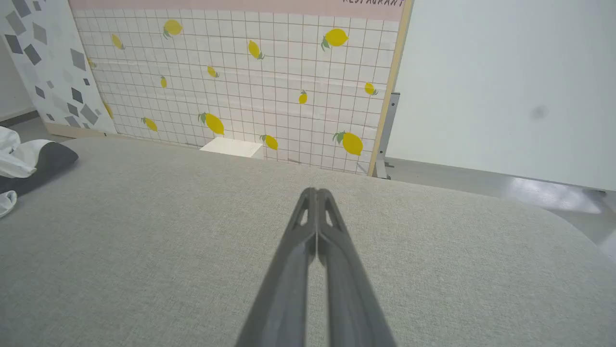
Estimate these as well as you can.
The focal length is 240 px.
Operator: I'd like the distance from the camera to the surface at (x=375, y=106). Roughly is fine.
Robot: 76 centimetres.
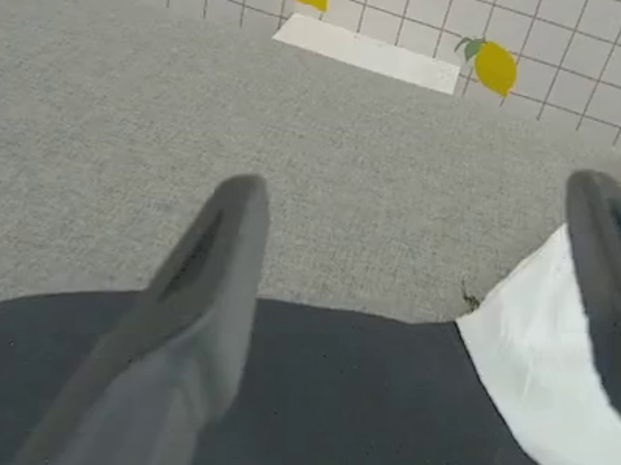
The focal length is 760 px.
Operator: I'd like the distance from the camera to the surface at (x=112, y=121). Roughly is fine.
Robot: 32 centimetres.
